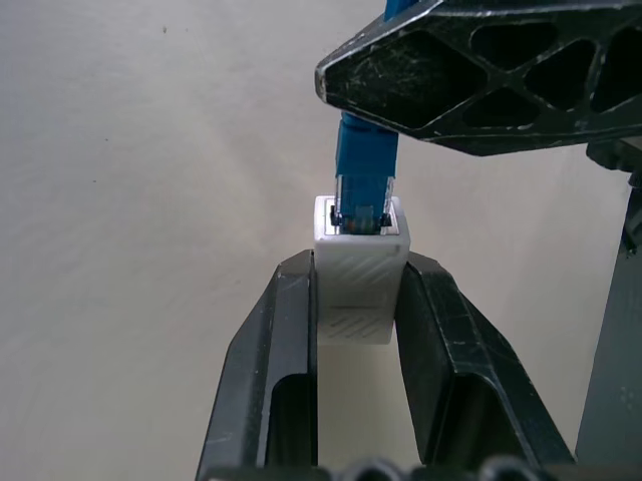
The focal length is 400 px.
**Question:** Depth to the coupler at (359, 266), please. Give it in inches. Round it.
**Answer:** roughly 3 in

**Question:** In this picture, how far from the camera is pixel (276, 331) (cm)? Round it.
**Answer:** roughly 7 cm

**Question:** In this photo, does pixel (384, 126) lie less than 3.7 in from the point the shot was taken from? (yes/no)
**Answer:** yes

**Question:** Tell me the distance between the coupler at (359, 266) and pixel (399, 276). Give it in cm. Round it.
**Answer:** roughly 1 cm

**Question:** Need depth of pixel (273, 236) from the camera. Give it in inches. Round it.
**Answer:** roughly 4 in

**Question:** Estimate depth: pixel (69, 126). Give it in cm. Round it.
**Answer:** roughly 10 cm

